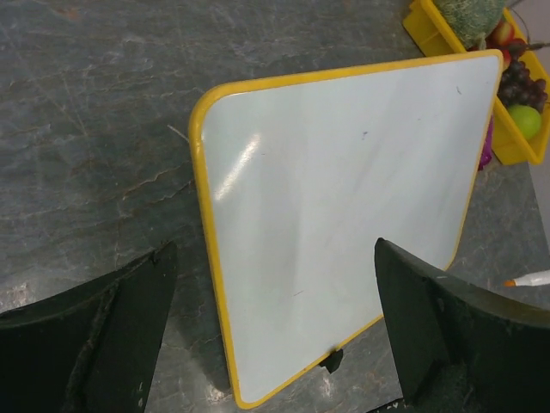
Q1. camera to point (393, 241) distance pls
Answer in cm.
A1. Somewhere near 34.1 cm.

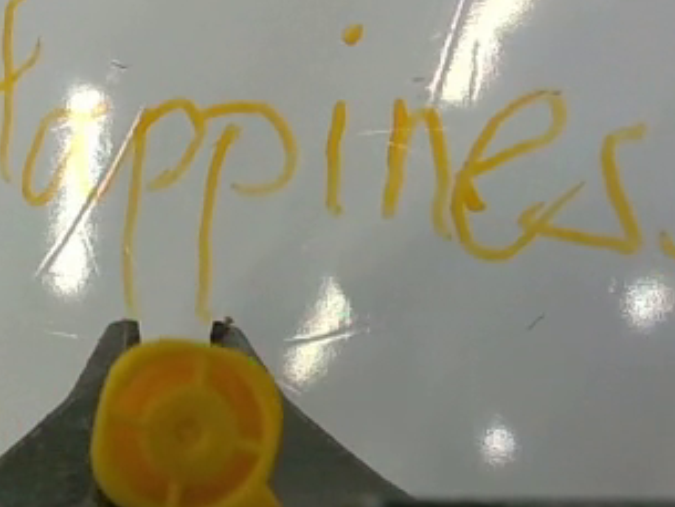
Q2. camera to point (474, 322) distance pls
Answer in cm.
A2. Somewhere near 19.5 cm.

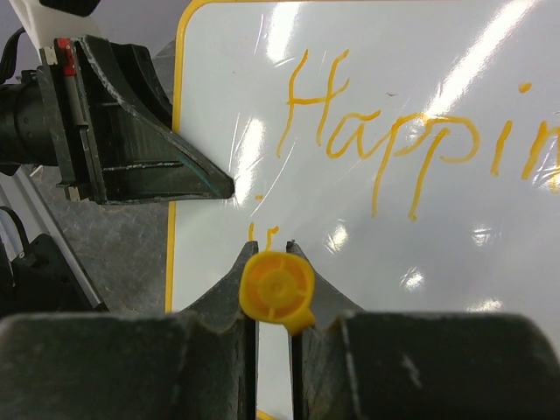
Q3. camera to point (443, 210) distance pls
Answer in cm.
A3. Somewhere near 17.3 cm.

